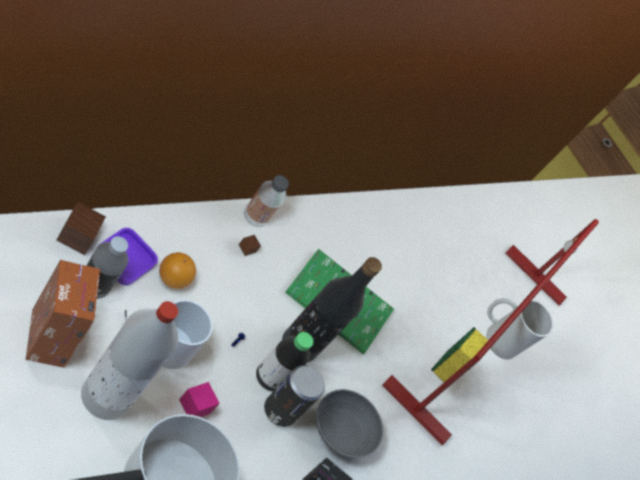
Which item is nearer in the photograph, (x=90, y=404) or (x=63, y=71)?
(x=90, y=404)

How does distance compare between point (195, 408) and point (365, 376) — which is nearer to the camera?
point (195, 408)

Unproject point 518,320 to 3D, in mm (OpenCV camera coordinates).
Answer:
(370, 150, 2475)

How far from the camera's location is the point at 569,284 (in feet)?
9.390

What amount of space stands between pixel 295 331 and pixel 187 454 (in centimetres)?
31.3

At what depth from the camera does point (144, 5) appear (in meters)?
2.328

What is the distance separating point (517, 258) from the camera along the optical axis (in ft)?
9.241

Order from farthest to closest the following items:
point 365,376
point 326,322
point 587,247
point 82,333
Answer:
point 587,247 → point 365,376 → point 326,322 → point 82,333

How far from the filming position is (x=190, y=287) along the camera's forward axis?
7.962 feet

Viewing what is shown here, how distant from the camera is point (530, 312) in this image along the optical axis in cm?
253.6

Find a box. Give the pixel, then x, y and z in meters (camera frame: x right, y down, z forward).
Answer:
[63,314], at (-0.403, 0.117, 2.084)

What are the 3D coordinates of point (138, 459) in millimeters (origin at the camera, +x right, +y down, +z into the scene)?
(-288, 349, 2105)

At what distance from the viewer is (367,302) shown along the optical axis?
257.6 cm

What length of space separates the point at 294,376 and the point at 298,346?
2.07 inches

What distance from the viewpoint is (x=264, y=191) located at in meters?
2.502

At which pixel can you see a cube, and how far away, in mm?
(81, 228), 2320 mm

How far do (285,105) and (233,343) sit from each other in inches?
24.57

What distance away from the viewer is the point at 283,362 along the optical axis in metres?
2.310

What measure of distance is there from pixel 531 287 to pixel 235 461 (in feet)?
2.957
